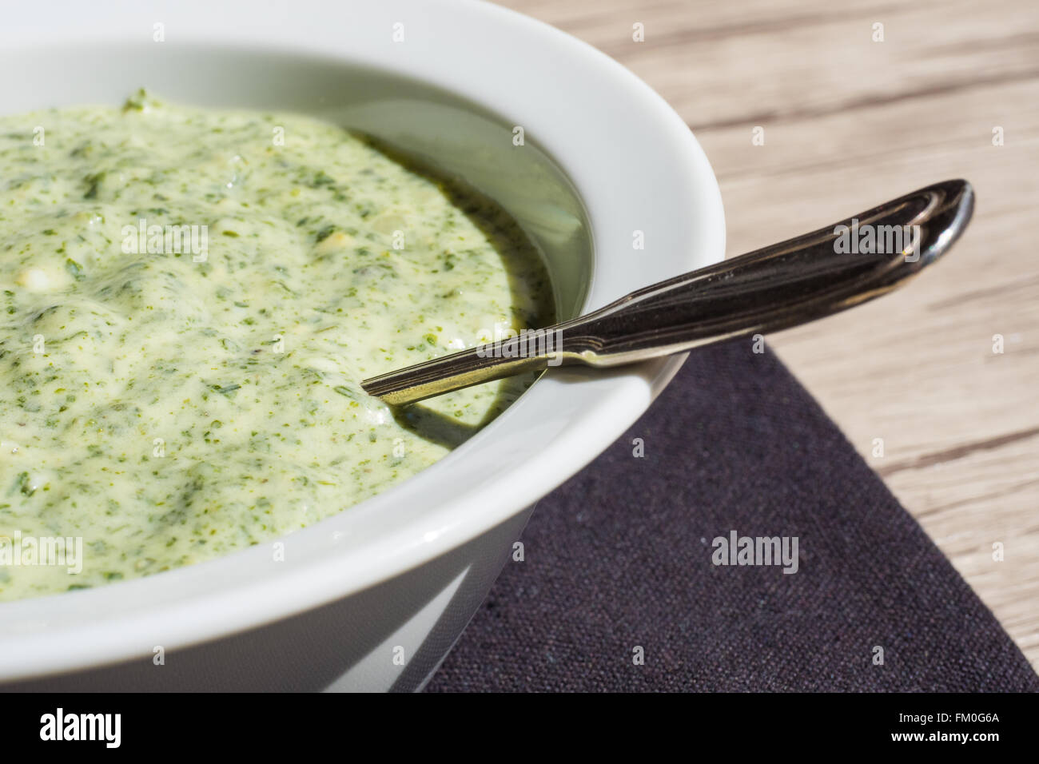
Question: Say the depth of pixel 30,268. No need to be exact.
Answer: 327 millimeters

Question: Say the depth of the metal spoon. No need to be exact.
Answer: 260 millimeters

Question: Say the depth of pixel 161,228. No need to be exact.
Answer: 341 millimeters

